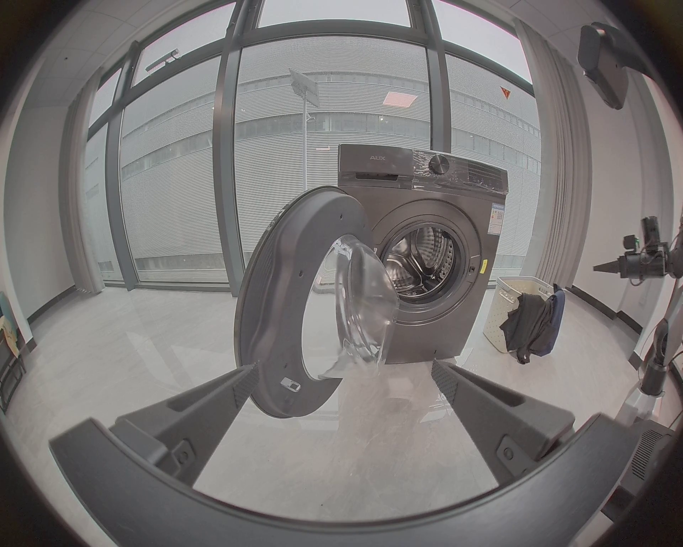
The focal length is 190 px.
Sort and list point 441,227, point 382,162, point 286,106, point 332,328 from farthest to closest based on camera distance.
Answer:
point 286,106 > point 441,227 > point 382,162 > point 332,328

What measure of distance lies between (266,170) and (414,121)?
3.550 feet

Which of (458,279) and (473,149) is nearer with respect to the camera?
(458,279)

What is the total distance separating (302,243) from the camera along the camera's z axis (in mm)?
212

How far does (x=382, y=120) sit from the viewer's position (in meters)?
1.009

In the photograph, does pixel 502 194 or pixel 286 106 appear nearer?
pixel 502 194

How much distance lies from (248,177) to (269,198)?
217 mm

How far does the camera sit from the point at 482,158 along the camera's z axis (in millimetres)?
1039

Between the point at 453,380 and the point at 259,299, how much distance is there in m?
0.185

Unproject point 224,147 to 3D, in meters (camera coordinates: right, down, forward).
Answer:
(-0.770, -0.830, 0.959)

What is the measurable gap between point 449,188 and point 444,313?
456 mm

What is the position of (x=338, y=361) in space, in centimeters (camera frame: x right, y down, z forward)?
(-0.3, 13.7, 26.8)

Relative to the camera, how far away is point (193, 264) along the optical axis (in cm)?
134.9

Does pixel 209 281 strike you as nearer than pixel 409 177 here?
No

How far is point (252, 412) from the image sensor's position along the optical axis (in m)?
0.529

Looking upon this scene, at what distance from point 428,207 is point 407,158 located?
0.518 ft

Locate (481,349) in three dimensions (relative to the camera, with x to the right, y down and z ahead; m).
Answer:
(0.752, 0.410, 0.793)

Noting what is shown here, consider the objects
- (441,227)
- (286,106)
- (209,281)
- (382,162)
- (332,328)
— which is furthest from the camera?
(209,281)

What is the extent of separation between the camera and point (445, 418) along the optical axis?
49.9cm

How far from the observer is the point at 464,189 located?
0.478 m

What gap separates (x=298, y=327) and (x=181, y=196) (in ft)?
5.373

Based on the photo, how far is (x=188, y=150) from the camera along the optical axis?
98.1 centimetres

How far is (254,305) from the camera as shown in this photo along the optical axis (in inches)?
7.27
